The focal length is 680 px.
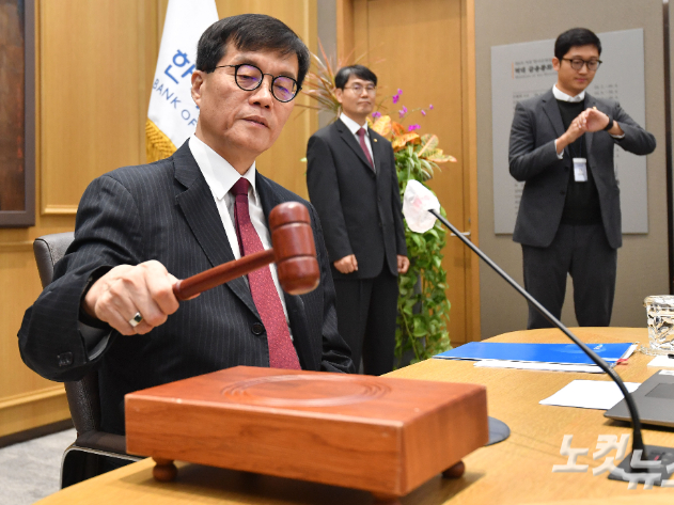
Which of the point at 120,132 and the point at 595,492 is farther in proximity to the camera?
the point at 120,132

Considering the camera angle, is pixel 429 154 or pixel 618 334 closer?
pixel 618 334

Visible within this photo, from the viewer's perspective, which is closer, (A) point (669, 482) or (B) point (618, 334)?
(A) point (669, 482)

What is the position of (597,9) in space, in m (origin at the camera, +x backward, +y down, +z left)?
(-4.29, -1.53, -1.63)

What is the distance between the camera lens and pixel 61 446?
316cm

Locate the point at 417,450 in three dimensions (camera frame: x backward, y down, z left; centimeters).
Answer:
(-56, 16, -7)

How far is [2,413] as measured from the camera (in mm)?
3164

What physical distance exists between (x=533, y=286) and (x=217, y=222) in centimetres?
230

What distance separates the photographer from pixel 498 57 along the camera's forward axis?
179 inches

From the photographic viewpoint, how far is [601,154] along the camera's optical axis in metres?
3.13

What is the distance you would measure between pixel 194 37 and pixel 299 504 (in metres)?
3.43

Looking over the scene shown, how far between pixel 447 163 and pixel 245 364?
3.92 m

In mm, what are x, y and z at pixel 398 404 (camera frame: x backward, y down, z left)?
(-603, 134, -55)

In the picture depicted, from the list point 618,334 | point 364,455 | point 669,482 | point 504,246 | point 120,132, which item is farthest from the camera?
point 504,246

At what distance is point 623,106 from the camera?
4238 millimetres

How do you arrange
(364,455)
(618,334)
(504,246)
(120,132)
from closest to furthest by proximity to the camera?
(364,455) < (618,334) < (120,132) < (504,246)

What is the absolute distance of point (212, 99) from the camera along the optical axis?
1.30 m

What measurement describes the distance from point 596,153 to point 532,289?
0.69 m

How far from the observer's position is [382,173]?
3.61 meters

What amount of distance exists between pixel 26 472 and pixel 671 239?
3.68 metres

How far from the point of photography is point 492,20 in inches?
180

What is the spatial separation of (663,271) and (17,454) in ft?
12.0

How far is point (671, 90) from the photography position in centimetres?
410
